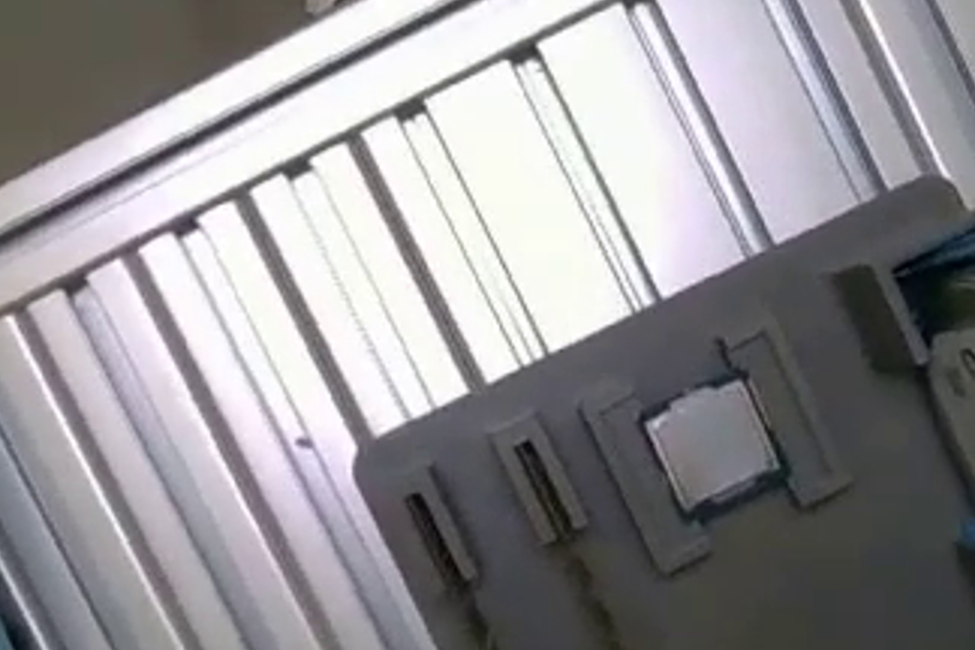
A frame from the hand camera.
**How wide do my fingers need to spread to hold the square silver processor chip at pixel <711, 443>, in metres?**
0.033 metres.

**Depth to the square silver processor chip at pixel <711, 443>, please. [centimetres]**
35.7 centimetres.

